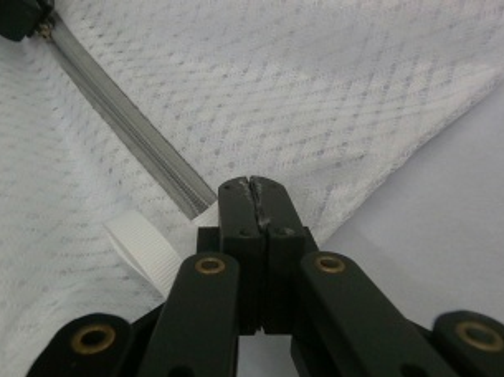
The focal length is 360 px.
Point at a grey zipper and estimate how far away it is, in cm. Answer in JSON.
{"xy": [167, 167], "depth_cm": 11.3}
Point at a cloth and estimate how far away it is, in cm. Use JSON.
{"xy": [296, 93], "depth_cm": 12.0}
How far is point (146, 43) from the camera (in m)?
0.16
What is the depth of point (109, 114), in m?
0.13
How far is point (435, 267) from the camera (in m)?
0.10
